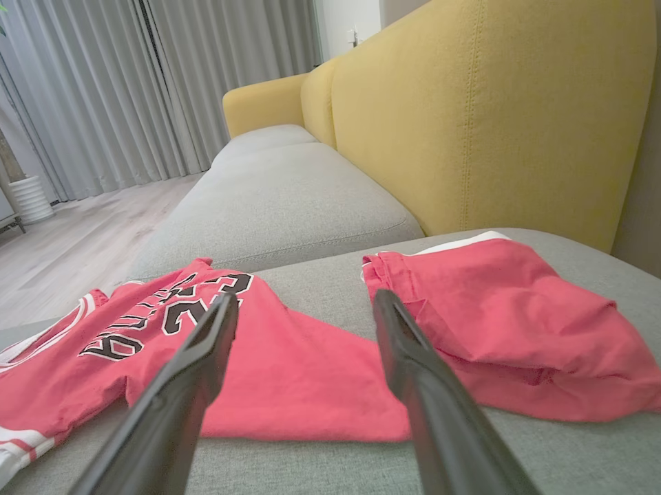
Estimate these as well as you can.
Give me the range from the camera to the point at x=138, y=211. I need it in m.
Depth: 2.453 meters.

Camera-to-point at x=279, y=302 range, in m?
Looks like 0.296 meters.

Which of the point at x=341, y=245 and the point at x=308, y=452 is the camera farther from?
The point at x=341, y=245.

what is distance of the point at x=109, y=170 to the camera
I need it in m.
About 3.412 meters.

Range to the point at x=217, y=225, in m?
It's roughly 0.644 meters from the lens.

how far away is the point at x=16, y=188 from the camera in this shot
I need it in m.
About 2.534 meters.

